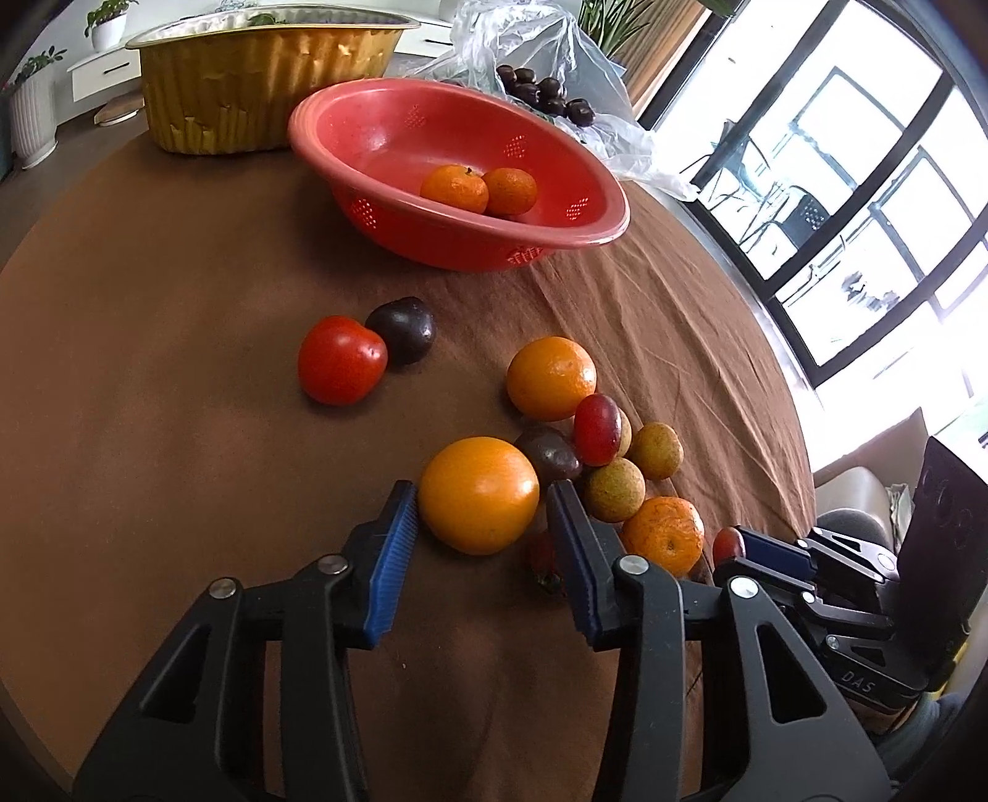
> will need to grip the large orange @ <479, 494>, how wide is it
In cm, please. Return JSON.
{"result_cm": 3.9}
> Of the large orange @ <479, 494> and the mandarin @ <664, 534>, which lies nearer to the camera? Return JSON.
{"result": "large orange"}
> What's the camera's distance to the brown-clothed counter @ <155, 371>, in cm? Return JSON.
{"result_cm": 11.2}
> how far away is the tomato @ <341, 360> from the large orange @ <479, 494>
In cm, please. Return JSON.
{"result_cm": 6.2}
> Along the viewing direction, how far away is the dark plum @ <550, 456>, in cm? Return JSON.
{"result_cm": 13.4}
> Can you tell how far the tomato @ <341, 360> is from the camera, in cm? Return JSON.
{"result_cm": 12.0}
